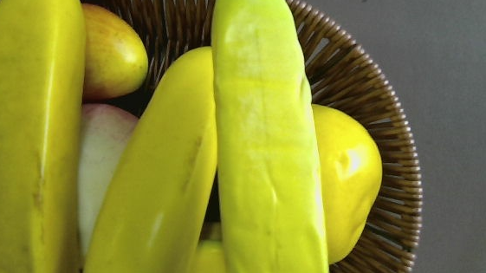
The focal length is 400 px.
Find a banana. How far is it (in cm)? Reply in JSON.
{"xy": [150, 216], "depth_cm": 12.6}
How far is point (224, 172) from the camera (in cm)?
8.9
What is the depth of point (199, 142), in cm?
13.7
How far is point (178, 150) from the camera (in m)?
0.136
